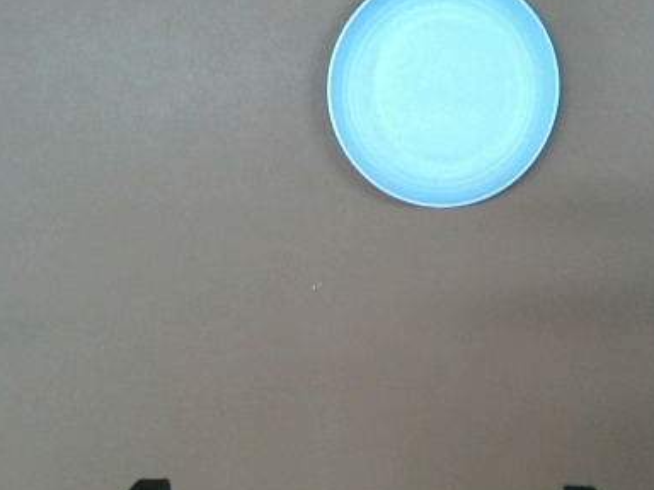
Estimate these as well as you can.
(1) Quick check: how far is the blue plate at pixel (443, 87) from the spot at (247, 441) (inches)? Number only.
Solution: 15.5
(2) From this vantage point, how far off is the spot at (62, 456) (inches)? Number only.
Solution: 27.4
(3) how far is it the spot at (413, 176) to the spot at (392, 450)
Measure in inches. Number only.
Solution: 10.8
